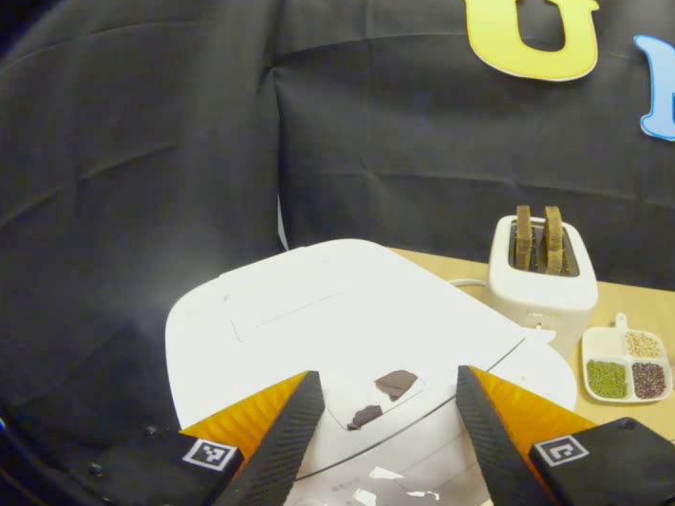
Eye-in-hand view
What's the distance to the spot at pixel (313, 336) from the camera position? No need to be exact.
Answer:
0.22 m
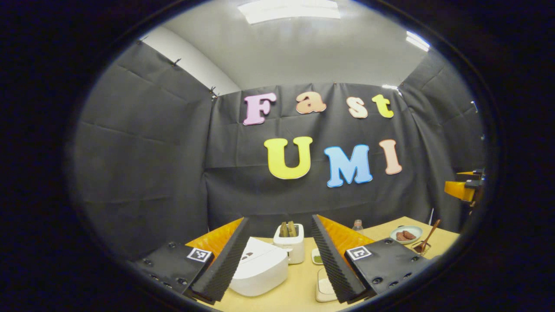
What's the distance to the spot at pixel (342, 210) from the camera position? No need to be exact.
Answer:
0.81 m
